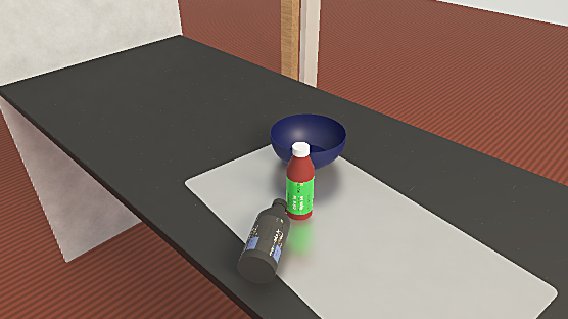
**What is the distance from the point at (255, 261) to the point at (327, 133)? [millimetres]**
449

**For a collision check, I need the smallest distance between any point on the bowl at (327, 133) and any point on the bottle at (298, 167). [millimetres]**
77

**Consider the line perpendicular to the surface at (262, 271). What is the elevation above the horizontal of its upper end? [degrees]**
0

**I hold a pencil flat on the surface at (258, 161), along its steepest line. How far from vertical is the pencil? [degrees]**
90

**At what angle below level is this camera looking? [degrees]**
34

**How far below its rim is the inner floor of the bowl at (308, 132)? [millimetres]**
66

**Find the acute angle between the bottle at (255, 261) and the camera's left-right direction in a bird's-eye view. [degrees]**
77

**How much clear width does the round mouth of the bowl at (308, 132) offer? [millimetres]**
168

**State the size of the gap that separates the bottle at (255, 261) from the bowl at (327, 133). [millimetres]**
127

